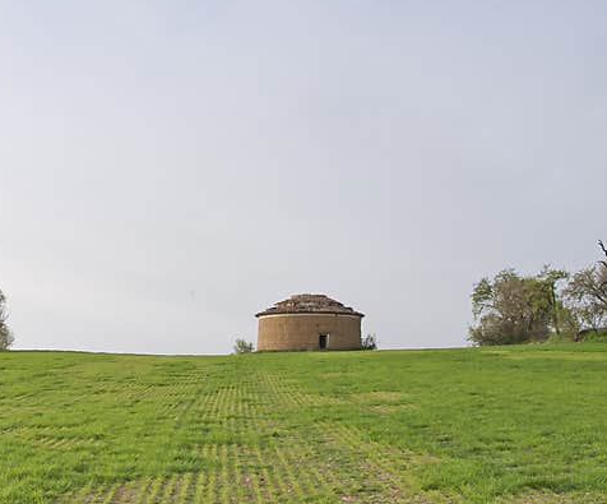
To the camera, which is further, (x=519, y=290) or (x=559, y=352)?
(x=519, y=290)

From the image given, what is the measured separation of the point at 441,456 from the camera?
12365mm

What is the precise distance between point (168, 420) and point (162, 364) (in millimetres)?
22554

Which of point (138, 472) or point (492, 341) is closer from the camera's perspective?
point (138, 472)

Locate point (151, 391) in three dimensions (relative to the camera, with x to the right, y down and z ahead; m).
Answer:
(-5.75, 5.24, 24.00)

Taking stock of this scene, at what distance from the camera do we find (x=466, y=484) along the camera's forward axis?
9963mm

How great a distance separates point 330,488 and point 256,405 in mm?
10658

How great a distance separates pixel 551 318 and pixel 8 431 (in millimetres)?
65333

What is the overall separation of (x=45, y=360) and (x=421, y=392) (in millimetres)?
25596

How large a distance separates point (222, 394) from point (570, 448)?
12.9 m

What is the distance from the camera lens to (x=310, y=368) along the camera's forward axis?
1393 inches

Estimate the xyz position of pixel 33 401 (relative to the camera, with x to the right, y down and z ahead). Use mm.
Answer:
(-8835, 4916, 20522)

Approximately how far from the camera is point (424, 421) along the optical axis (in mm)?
16550

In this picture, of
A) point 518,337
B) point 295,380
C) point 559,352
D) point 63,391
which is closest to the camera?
point 63,391

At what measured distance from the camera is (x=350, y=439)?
14218 millimetres

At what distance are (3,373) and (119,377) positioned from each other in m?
6.33

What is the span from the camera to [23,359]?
40.2 m

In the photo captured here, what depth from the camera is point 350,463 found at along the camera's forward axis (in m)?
11.6

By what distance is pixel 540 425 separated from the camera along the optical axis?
15.7 m

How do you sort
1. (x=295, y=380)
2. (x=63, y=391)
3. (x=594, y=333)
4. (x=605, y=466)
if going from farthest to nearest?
(x=594, y=333) → (x=295, y=380) → (x=63, y=391) → (x=605, y=466)

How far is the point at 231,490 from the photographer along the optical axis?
9273 mm

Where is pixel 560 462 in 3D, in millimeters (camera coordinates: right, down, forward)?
(4236, 3530, 11590)
